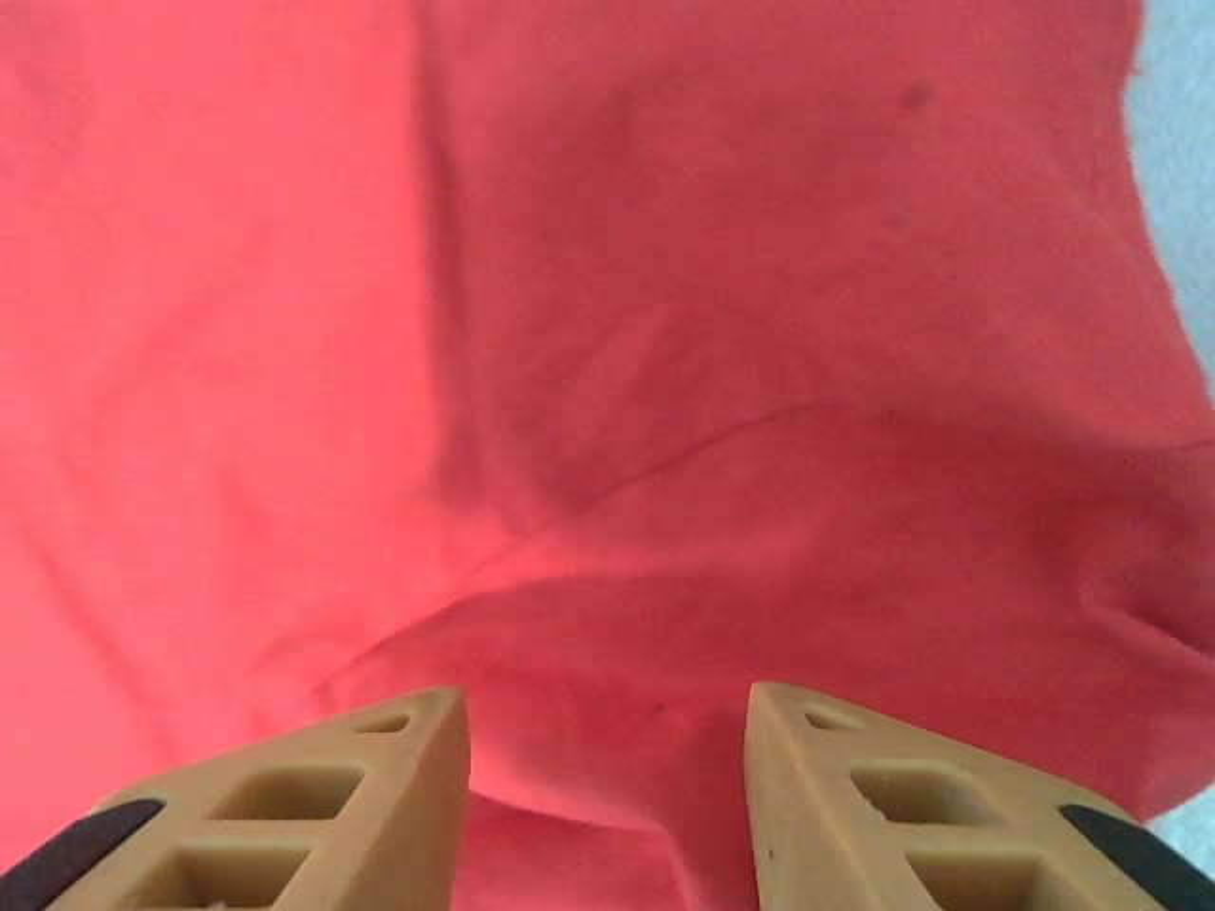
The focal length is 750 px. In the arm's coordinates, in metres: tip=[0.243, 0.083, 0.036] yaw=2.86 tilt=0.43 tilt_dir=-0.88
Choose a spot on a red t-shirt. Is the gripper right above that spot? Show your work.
Red t-shirt: pixel (600, 365)
Where the gripper would land: (658, 645)
Gap right in the picture: about -0.010 m
Gap up in the picture: about 0.042 m
Picture right, in the arm's axes = (cos(yaw), sin(yaw)) = (cos(2.86), sin(2.86)) = (-0.961, 0.278)
Picture up, in the arm's axes = (-sin(yaw), cos(yaw)) = (-0.278, -0.961)
Move = gap right * picture right + gap up * picture up = -0.010 * (-0.961, 0.278) + 0.042 * (-0.278, -0.961) = (-0.002, -0.043) m
Target = tip + move = (0.243, 0.083) + (-0.002, -0.043) = (0.241, 0.040) m
Length of the move = sqrt((-0.002)^2 + (-0.043)^2) = 0.043 m
Lined up (within 0.02 m)? 0.043 >= 0.02, so no
